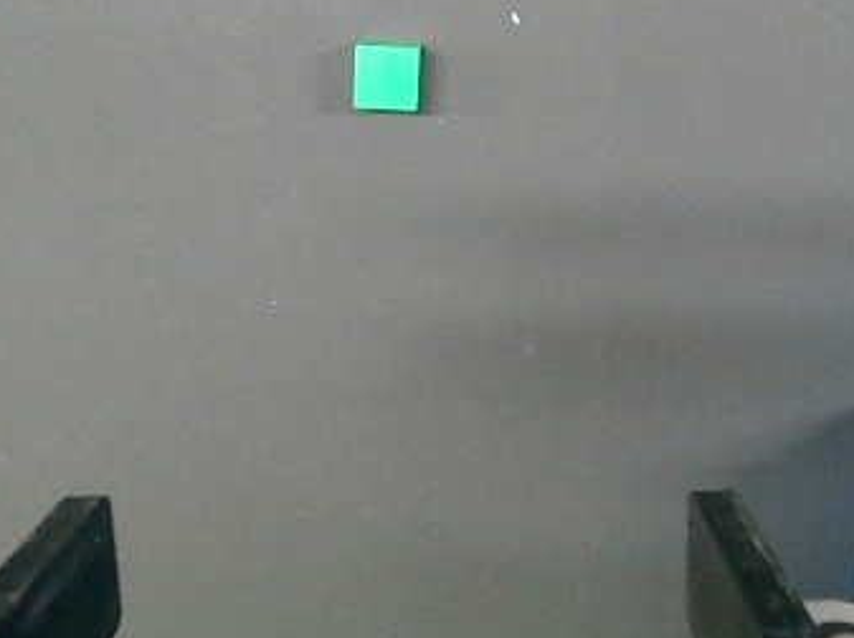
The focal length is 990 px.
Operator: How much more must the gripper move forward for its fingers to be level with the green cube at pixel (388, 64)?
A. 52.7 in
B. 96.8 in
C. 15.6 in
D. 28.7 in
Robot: C
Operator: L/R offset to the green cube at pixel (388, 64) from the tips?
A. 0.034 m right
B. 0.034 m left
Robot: B
